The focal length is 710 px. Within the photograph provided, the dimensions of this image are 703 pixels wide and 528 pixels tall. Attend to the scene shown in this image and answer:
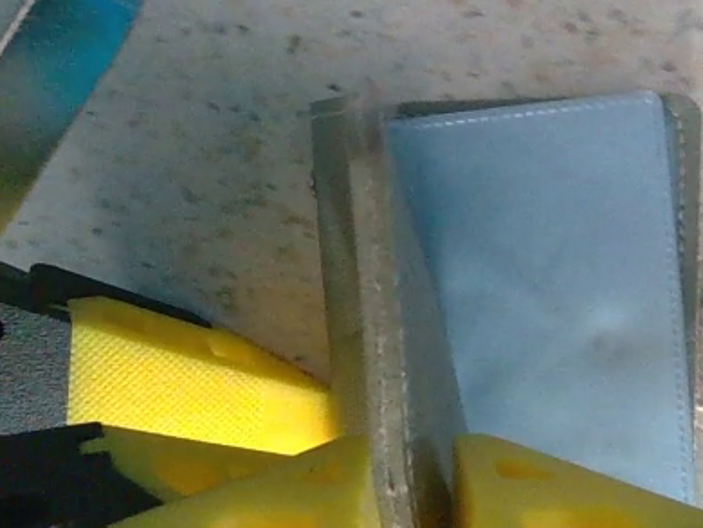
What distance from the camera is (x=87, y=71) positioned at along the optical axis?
75mm

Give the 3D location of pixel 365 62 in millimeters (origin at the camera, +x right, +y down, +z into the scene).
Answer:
(3, -42, 145)

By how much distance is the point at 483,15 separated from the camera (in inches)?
5.37

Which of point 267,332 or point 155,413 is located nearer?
point 155,413

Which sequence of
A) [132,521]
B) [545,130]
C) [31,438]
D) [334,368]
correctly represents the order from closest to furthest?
[132,521] < [31,438] < [545,130] < [334,368]

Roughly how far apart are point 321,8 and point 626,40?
0.204ft

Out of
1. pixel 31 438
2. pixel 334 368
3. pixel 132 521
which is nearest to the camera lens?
pixel 132 521

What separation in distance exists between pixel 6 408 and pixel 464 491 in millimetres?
86

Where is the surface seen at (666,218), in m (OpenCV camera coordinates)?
(0.058, -0.008, 0.127)

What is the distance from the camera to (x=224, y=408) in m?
0.147

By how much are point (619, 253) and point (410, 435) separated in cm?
6.5

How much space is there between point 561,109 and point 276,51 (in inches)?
2.44

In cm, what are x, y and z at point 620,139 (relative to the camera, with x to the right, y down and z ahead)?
(5.0, -2.3, 12.6)

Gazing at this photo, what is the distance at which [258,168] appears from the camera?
15.6cm

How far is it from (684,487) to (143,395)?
0.344ft

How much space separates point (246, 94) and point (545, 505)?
11.1 cm

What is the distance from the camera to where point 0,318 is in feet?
0.402

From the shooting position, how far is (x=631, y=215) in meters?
0.128

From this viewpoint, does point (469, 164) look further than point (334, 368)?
No

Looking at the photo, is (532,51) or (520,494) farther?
(532,51)

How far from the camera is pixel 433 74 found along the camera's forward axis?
0.142 metres

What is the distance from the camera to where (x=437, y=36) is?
14.0 cm

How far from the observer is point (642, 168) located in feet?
0.412
